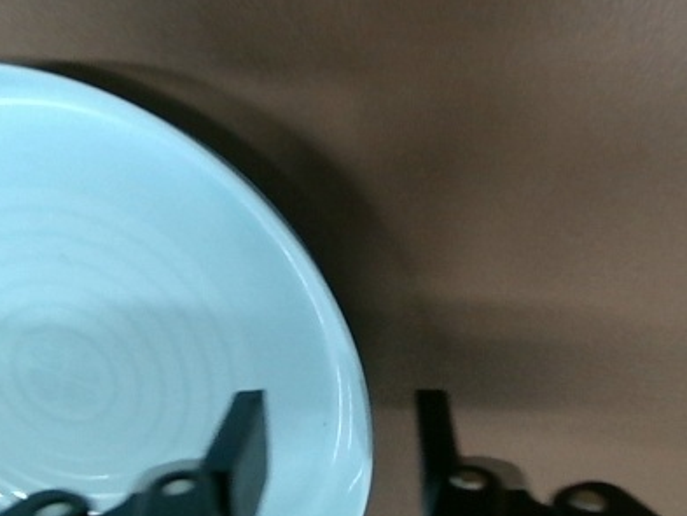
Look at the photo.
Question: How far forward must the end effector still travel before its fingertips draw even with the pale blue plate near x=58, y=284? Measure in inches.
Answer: Around 1.0 inches

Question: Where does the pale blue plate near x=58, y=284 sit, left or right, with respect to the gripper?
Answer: Left

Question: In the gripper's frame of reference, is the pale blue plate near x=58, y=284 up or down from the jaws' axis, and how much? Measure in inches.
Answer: Up: 1.1 inches

